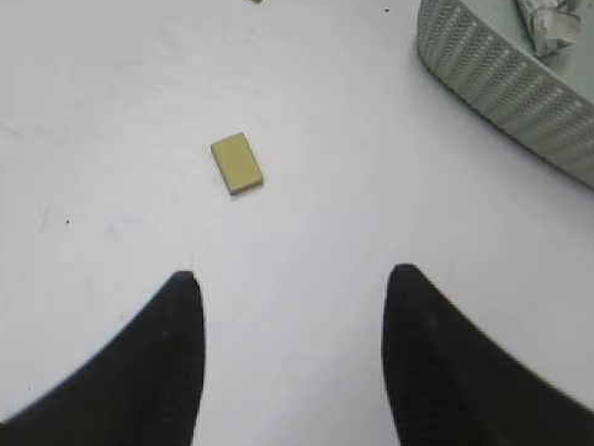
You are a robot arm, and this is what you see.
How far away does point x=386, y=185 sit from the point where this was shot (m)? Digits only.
0.366
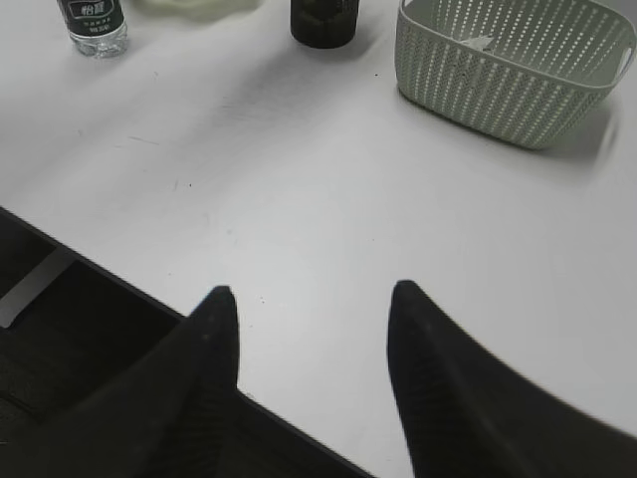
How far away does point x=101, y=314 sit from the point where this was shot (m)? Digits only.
1.073
